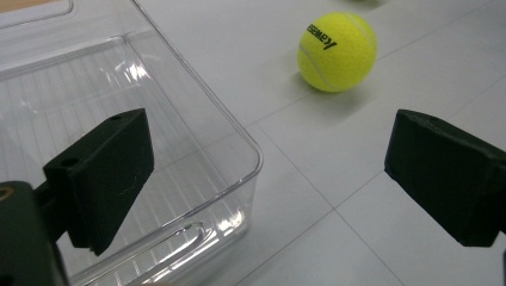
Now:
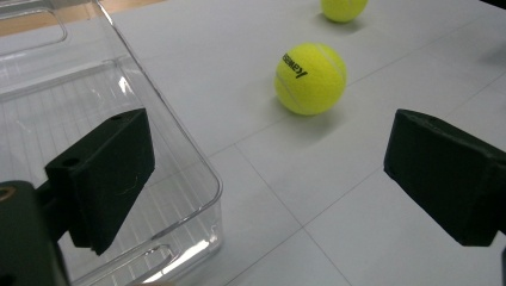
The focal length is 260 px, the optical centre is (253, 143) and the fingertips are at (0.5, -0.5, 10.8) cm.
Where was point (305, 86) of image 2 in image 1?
[334, 58]
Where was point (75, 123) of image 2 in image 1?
[86, 103]
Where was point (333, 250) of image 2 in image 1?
[368, 233]
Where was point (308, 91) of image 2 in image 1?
[337, 63]
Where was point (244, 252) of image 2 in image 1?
[272, 234]
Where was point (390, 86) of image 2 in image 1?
[417, 64]
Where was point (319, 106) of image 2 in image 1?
[347, 81]
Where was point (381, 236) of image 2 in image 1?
[418, 218]
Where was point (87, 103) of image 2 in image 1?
[98, 81]
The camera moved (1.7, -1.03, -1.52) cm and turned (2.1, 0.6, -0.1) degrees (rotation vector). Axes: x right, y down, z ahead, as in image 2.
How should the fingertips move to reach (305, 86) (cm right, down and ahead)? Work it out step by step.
Match in image 1: (334, 58)
Lens distortion: small
Without the rotation = (334, 58) rotated by (-2.1, -0.6, 0.1) degrees = (330, 69)
Shift in x = 330 - 305 = 25 px
Pixels from centre = 330 - 253 = 77 px
Depth = (focal length × move right - pixels from centre × move ahead) / shift = (260 × 1.7 - 77 × (-1.52)) / 25 = (442 - (-117.04)) / 25 = 559.04 / 25 = 22.4 cm
Right of the camera = (x - centre x) × depth / focal length = (305 - 253) × 22.4 / 260 = 4.5 cm
Down from the camera = (y - centre y) × depth / focal length = (86 - 143) × 22.4 / 260 = -4.9 cm
Offset = (right, down, depth) - fingertips = (4.5, -4.9, 22.4) - (0.5, -0.5, 10.8) = (4.0, -4.4, 11.6) cm
Between the fingers? no
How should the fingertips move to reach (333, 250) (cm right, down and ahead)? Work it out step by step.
Match in image 1: (368, 233)
Lens distortion: small
Without the rotation = (368, 233) rotated by (-2.1, -0.6, 0.1) degrees = (366, 244)
Shift in x = 366 - 333 = 33 px
Pixels from centre = 366 - 253 = 113 px
Depth = (focal length × move right - pixels from centre × move ahead) / shift = (260 × 1.7 - 113 × (-1.52)) / 33 = (442 - (-171.76)) / 33 = 613.76 / 33 = 18.6 cm
Right of the camera ≈ 5.8 cm
Down from the camera ≈ 7.8 cm
Offset = (right, down, depth) - fingertips = (5.8, 7.8, 18.6) - (0.5, -0.5, 10.8) = (5.3, 8.3, 7.8) cm
Between the fingers? no
